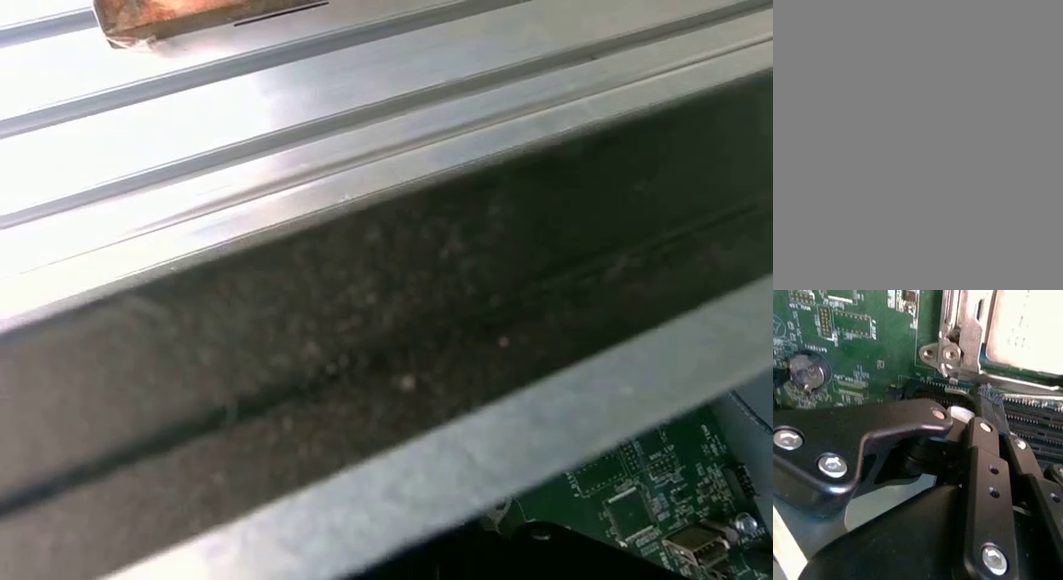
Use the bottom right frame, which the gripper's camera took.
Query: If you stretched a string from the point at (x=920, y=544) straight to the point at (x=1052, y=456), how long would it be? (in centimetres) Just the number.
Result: 12.2
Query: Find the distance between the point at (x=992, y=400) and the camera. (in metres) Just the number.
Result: 0.143
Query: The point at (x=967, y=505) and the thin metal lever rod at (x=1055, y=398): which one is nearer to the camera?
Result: point at (x=967, y=505)
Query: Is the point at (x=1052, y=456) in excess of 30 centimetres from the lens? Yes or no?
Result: No
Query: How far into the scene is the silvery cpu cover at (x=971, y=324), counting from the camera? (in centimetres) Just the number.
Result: 13.4
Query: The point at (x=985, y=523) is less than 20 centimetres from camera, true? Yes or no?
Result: Yes
